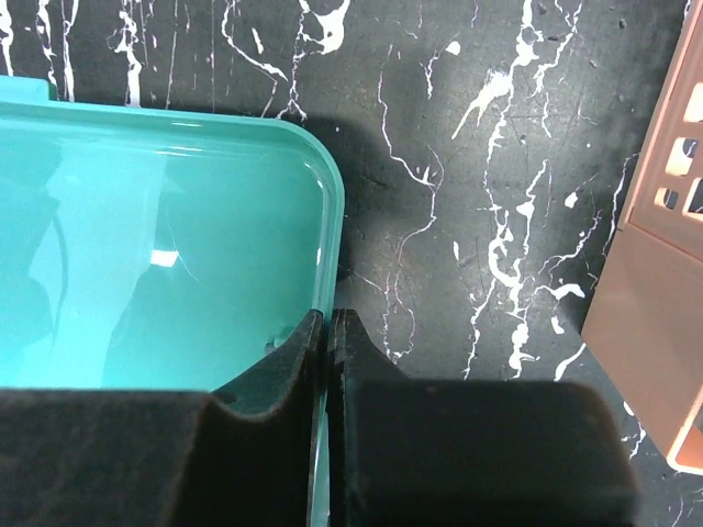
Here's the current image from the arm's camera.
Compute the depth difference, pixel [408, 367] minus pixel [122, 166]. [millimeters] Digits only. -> 65
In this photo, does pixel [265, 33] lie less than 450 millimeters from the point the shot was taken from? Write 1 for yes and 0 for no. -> 1
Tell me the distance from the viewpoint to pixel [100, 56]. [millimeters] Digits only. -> 214
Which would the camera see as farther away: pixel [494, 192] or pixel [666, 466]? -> pixel [666, 466]
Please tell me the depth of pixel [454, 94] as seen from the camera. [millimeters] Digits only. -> 199
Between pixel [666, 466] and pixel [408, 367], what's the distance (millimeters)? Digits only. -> 163
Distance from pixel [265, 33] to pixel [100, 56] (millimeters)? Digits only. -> 87
